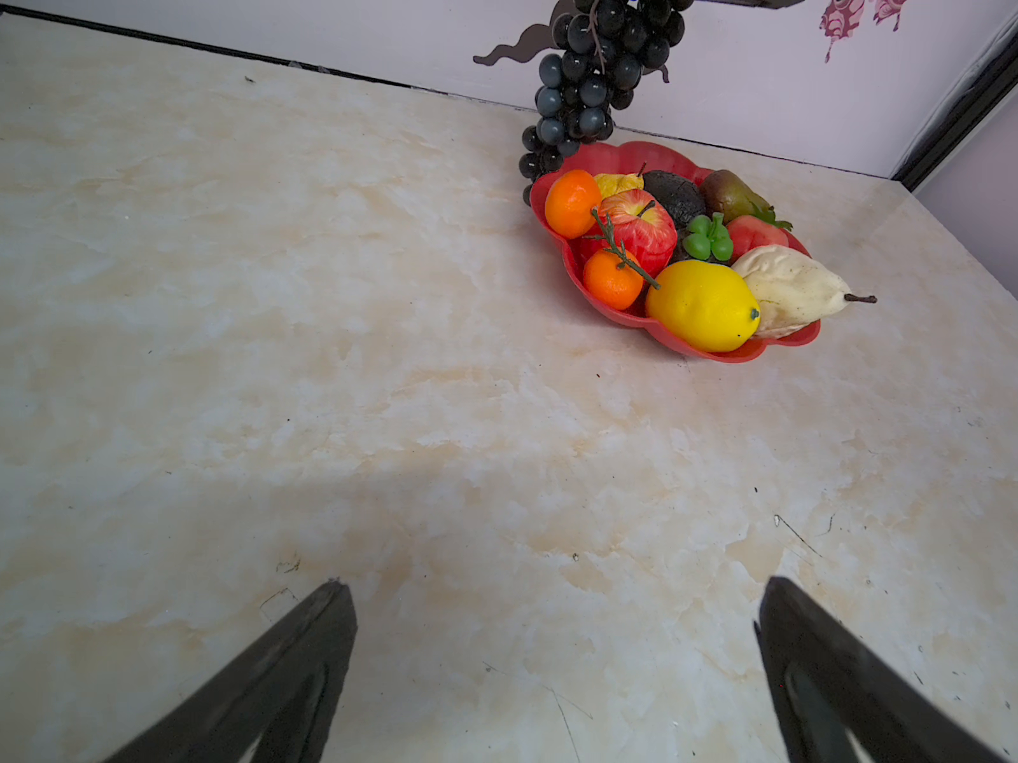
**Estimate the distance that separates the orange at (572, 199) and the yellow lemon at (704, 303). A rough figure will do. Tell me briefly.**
Somewhere around 0.11 m.

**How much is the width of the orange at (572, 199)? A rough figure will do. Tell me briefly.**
About 0.03 m across.

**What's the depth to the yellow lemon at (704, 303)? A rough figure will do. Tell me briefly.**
I'd say 0.28 m.

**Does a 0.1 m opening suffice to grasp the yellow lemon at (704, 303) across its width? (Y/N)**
Y.

